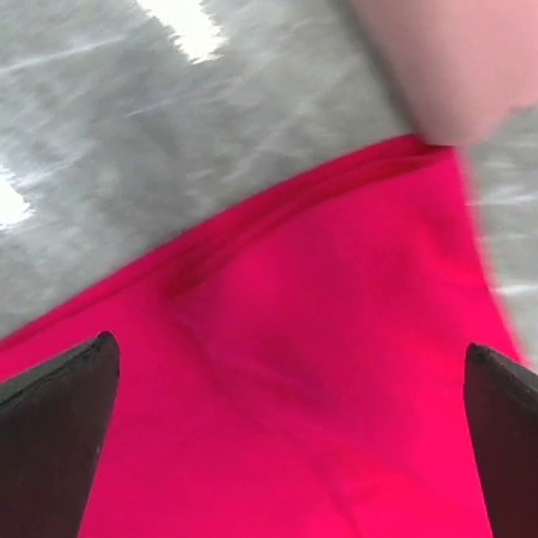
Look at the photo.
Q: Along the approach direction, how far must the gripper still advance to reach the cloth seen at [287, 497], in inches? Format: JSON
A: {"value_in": 0.8}
